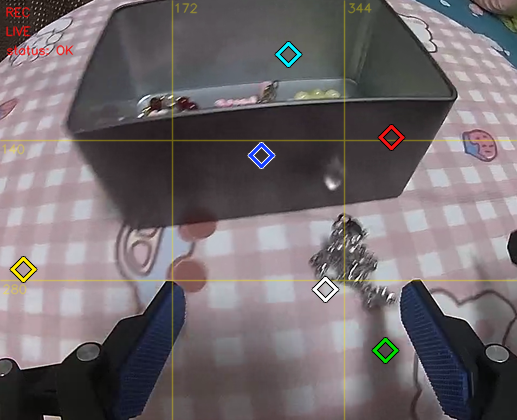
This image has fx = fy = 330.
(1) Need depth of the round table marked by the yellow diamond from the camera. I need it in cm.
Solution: The depth at the round table marked by the yellow diamond is 14.3 cm.
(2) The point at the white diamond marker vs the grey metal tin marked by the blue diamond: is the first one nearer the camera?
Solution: No
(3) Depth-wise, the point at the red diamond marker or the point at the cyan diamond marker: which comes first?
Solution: Between the point at the red diamond marker and the point at the cyan diamond marker, the one closer to the camera is the point at the red diamond marker.
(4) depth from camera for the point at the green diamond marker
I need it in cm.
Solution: From where the picture was taken, the point at the green diamond marker is about 12.5 cm away.
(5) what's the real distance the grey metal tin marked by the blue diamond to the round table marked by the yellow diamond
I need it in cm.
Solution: Measured in 3D, the distance from the grey metal tin marked by the blue diamond to the round table marked by the yellow diamond is 13.7 cm.
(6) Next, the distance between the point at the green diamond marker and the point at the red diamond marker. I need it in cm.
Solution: The actual distance between the point at the green diamond marker and the point at the red diamond marker is close to 8.8 cm.
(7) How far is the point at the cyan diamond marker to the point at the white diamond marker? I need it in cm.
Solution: Measured in 3D, the distance from the point at the cyan diamond marker to the point at the white diamond marker is 13.5 cm.
